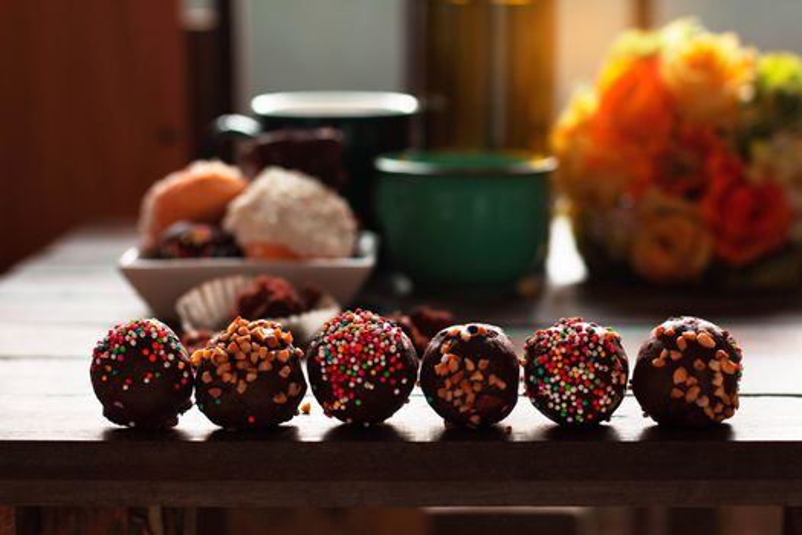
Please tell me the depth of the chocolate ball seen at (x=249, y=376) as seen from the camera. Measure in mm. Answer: Roughly 712 millimeters.
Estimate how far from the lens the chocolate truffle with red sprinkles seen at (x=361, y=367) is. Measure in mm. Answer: Roughly 718 millimeters.
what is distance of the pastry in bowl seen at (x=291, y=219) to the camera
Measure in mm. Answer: Roughly 924 millimeters.
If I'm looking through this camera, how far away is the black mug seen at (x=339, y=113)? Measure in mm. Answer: Roughly 1055 millimeters.
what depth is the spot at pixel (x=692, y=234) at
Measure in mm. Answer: Roughly 984 millimeters.
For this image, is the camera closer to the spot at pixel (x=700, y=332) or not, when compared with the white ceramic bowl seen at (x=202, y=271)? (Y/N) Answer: Y.
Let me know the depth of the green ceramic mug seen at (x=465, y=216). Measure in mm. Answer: Roughly 962 millimeters.
